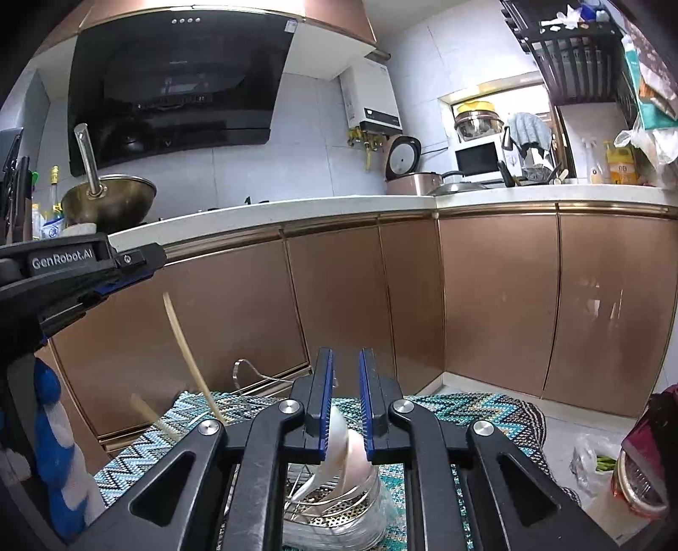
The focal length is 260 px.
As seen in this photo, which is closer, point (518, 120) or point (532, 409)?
point (532, 409)

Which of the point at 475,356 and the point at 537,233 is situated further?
the point at 475,356

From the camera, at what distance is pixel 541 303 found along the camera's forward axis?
0.65 metres

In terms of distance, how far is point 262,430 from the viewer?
2.53 inches

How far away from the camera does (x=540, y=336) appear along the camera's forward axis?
0.67m

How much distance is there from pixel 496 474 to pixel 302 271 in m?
0.57

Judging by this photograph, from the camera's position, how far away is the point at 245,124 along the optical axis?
0.87m

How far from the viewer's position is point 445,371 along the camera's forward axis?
1029 millimetres

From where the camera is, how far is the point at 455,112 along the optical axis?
4.140 feet

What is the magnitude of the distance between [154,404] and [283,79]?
148.5cm

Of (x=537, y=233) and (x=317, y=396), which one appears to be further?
(x=537, y=233)

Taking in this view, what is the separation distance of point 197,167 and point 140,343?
806 millimetres

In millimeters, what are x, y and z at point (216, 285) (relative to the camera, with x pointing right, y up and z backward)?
(-252, 7, -468)

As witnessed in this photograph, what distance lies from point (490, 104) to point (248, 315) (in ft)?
5.09

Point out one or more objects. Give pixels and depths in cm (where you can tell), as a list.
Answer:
- zigzag-patterned cloth (466, 411): 30.0 cm
- L-shaped white counter (297, 210): 55.0 cm
- pale spoon (339, 441)
- rice cooker (411, 178): 123.6 cm
- microwave (479, 159): 112.4 cm
- round perforated metal utensil holder (335, 515)

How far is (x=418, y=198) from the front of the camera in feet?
2.65

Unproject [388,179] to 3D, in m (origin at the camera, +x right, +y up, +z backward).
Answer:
(0.245, 0.623, -1.382)

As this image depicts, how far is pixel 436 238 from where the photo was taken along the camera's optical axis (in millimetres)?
901
